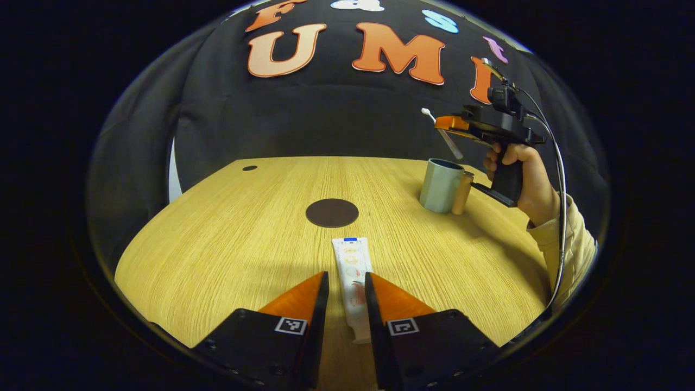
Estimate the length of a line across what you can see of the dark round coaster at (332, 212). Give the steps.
True span ≈ 9.7 cm
Edges: (305, 213), (358, 213)
Span in pixels = 358 − 305 = 53 px
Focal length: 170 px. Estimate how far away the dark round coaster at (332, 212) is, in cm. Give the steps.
Distance from the camera = focal length × true span / span in pixels = 170 × 9.7 / 53 = 31.1 cm
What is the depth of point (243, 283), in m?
0.164
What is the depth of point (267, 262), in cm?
20.1
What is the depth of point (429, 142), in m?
0.631
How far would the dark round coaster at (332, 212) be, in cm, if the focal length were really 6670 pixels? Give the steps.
Distance from the camera = focal length × true span / span in pixels = 6670 × 9.7 / 53 = 1220.7 cm
